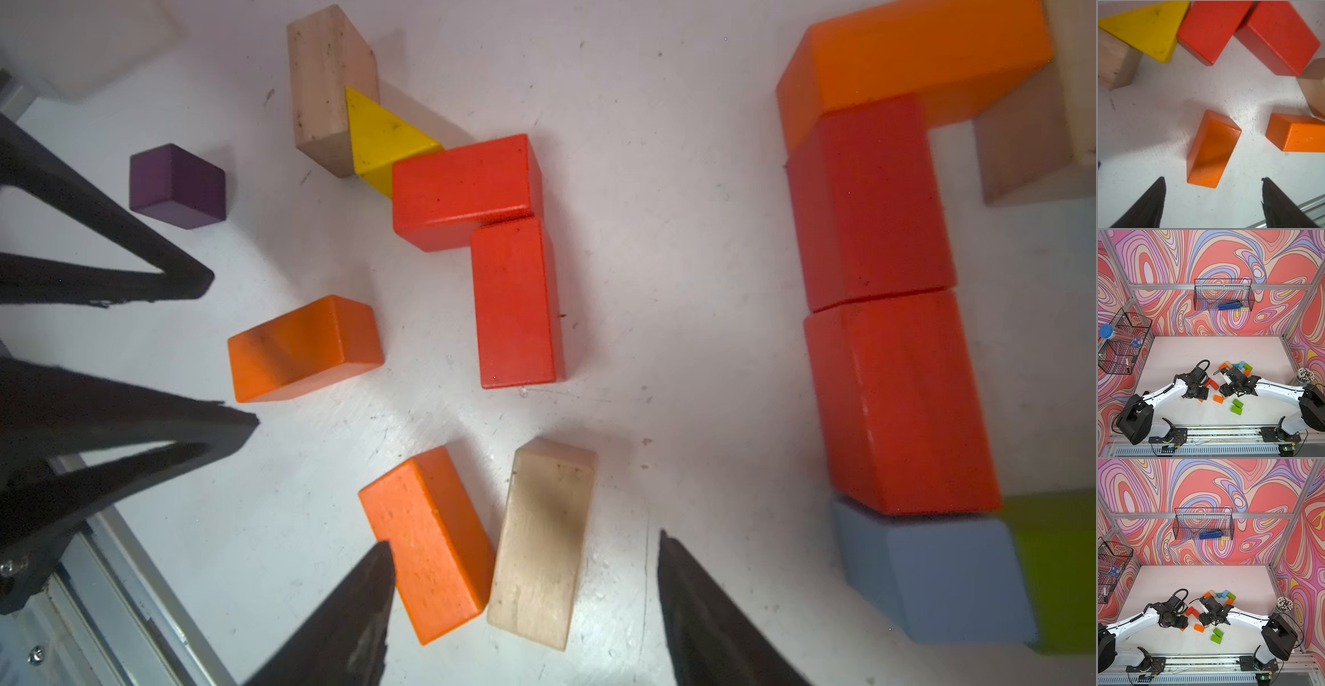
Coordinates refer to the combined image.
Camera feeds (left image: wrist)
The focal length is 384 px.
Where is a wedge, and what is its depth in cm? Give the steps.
Location: (379, 139)
Edges: (359, 176), (397, 117)
Size in pixels = √((397 − 359)² + (176 − 117)²) = 70 px
Real size ≈ 2.9 cm
Depth = focal length × real size ÷ size in pixels = 384 × 2.9 ÷ 70 = 15.9 cm
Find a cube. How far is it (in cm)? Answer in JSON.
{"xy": [177, 185], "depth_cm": 20.0}
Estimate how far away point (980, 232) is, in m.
0.138
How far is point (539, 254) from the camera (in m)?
0.145
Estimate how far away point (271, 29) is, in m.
0.223
